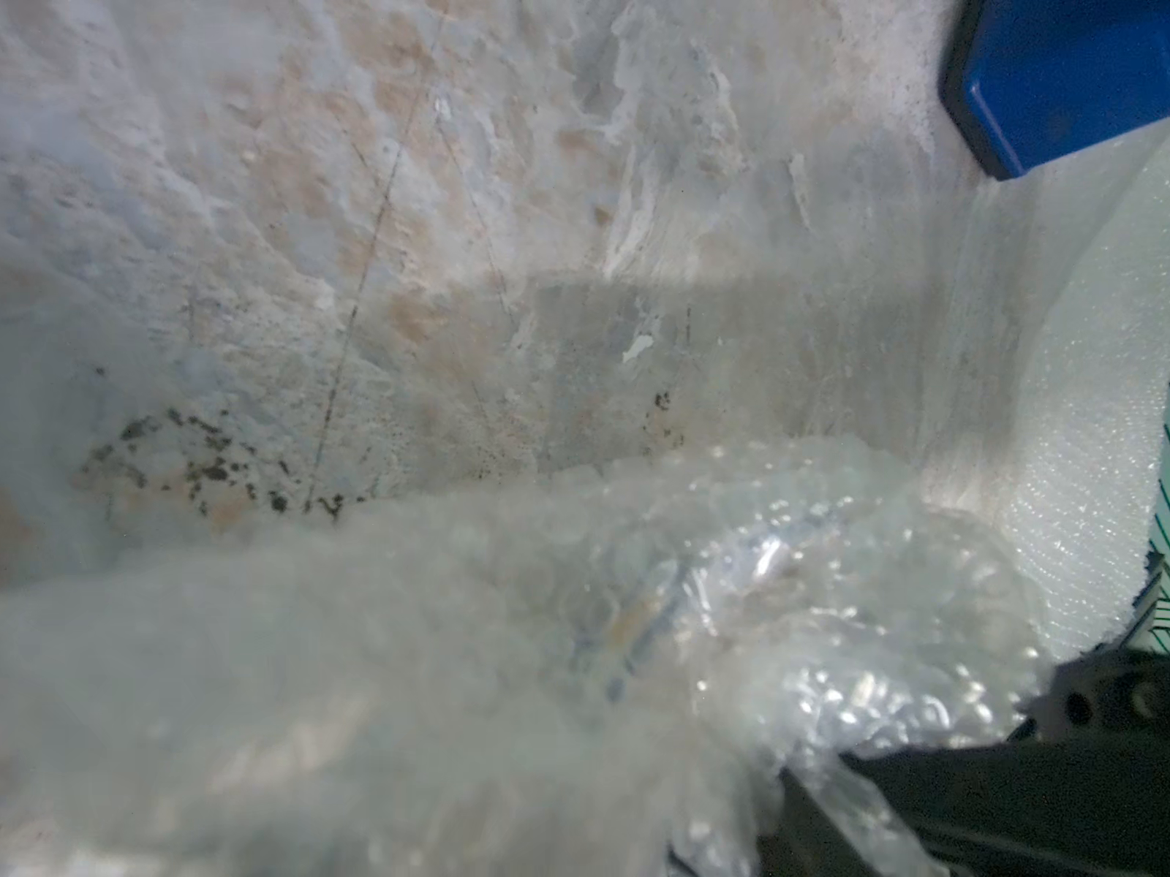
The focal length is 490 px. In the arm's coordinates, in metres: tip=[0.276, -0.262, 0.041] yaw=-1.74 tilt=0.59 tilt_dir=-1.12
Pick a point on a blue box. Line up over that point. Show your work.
Blue box: pixel (1061, 74)
Going straight down, the gripper lands at: (483, 638)
Gap right in the image ≈ 0.212 m
Gap up in the image ≈ 0.160 m
Image right, in the arm's axes = (cos(yaw), sin(yaw)) = (cos(-1.74), sin(-1.74)) = (-0.168, -0.986)
Image up, in the arm's axes = (-sin(yaw), cos(yaw)) = (0.986, -0.168)
Move = gap right × image right + gap up × image up = 0.212 × (-0.168, -0.986) + 0.160 × (0.986, -0.168) = (0.122, -0.236) m
New position = tip + move = (0.276, -0.262) + (0.122, -0.236) = (0.398, -0.498) m
Distance to move = √(0.122² + (-0.236)²) = 0.266 m
Lined up before moving (within 0.02 m)? 0.266 ≥ 0.02, so no
